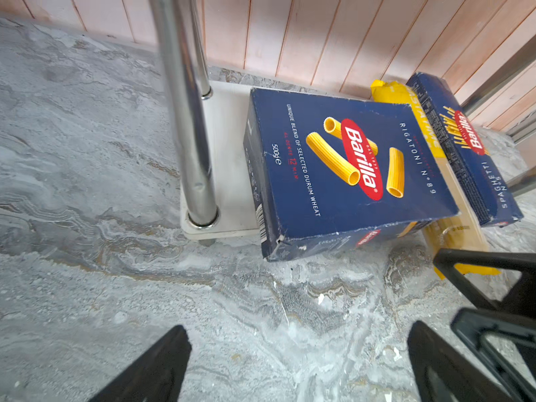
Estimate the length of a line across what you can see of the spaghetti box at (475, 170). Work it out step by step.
Physical span ≈ 26.8 cm
Edge pixels: (424, 73), (504, 225)
Apparent span = √((504 - 424)² + (225 - 73)²) = 172 px
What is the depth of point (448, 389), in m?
0.072
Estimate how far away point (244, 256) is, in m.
0.281
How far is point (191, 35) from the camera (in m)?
0.087
